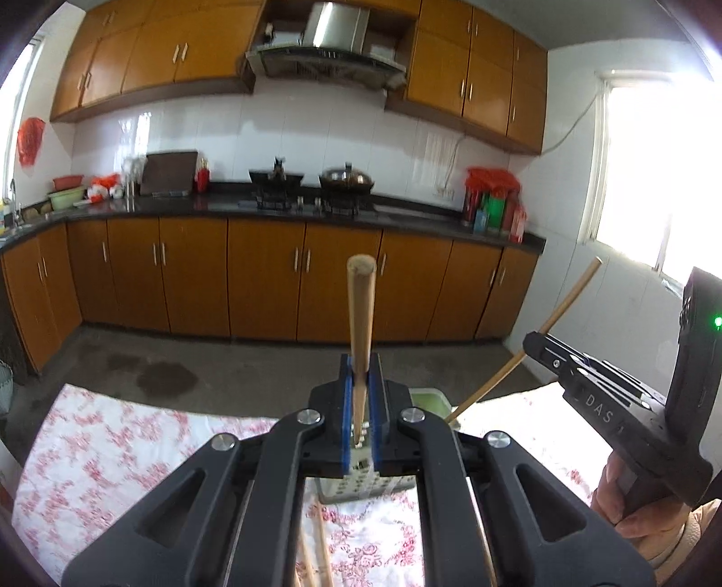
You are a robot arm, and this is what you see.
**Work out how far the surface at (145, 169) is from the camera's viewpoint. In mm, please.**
1294 mm.

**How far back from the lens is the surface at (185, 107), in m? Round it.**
1.25 m.

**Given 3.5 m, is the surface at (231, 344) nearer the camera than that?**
Yes.

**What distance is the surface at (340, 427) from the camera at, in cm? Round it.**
8 cm.

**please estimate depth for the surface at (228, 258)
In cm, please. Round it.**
123 cm.

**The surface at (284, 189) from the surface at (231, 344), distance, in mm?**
910 mm.

